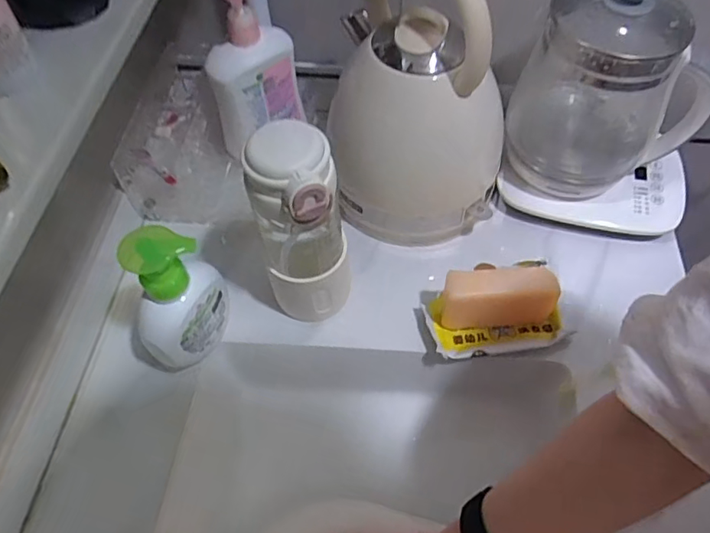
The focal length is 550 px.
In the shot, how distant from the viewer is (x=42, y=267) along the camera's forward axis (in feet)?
1.797

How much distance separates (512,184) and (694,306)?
0.360m

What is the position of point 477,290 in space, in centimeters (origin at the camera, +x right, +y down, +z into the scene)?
(11.1, 2.2, 48.8)

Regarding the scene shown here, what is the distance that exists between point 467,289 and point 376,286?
0.446ft

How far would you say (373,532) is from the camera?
49.3 centimetres

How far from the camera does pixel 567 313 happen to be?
0.519m

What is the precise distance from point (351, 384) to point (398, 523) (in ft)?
0.472

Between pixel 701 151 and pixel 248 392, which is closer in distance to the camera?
pixel 248 392

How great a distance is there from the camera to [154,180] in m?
0.610

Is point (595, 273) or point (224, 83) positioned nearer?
point (224, 83)

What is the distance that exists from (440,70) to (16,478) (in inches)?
19.70

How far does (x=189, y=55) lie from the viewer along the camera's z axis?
66.7cm

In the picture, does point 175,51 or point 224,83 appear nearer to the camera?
point 224,83

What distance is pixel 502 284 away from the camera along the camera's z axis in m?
0.488

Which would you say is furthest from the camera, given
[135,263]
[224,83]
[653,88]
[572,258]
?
[572,258]

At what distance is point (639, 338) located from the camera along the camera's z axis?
296 millimetres

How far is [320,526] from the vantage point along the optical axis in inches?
19.95

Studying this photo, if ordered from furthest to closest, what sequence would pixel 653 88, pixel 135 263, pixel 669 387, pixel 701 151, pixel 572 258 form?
pixel 701 151, pixel 572 258, pixel 653 88, pixel 135 263, pixel 669 387

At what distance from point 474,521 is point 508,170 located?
380 millimetres

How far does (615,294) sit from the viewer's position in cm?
62.9

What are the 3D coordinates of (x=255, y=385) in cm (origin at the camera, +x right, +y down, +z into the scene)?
(-10.4, 12.5, 58.3)

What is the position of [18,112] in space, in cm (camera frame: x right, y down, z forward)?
(-19.1, -8.8, 32.2)

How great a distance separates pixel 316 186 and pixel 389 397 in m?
0.279
